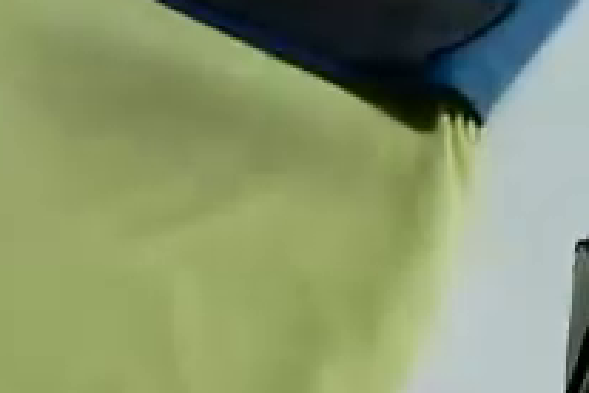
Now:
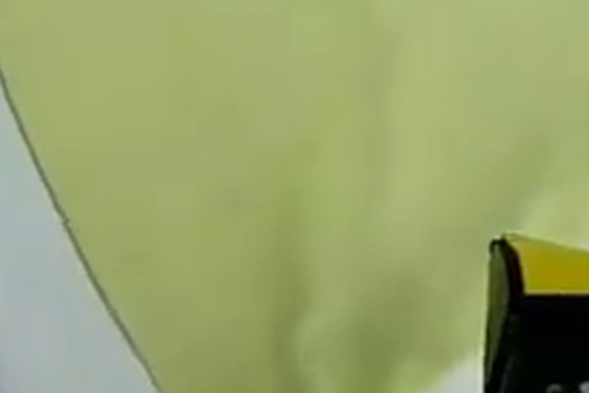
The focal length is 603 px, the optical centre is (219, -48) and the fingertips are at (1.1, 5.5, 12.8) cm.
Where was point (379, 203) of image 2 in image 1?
out of view
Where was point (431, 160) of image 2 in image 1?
[217, 370]
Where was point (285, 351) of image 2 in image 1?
out of view
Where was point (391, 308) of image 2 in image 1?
out of view
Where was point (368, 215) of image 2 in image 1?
out of view
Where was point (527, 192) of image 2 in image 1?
[311, 365]
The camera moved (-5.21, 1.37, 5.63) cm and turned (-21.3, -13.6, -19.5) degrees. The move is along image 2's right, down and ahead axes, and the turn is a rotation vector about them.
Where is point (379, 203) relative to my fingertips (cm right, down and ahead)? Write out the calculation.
In image 1: out of view, so can't triangulate
Estimated depth ≈ 15.2 cm
Right of the camera ≈ 4.4 cm
Down from the camera ≈ 6.9 cm
From the fingertips = (right, down, depth) - fingertips = (4.4, 6.9, 15.2) - (1.1, 5.5, 12.8) = (3.3, 1.4, 2.4) cm
Would closing now pinch that exact spot? no
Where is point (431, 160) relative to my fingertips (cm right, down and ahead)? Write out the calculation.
In image 1: (217, 370)
Lens distortion: too large to triangulate
Estimated depth ≈ 15.9 cm
Right of the camera ≈ 6.1 cm
Down from the camera ≈ 6.0 cm
From the fingertips = (right, down, depth) - fingertips = (6.1, 6.0, 15.9) - (1.1, 5.5, 12.8) = (5.0, 0.5, 3.1) cm
Would closing now pinch that exact spot? no
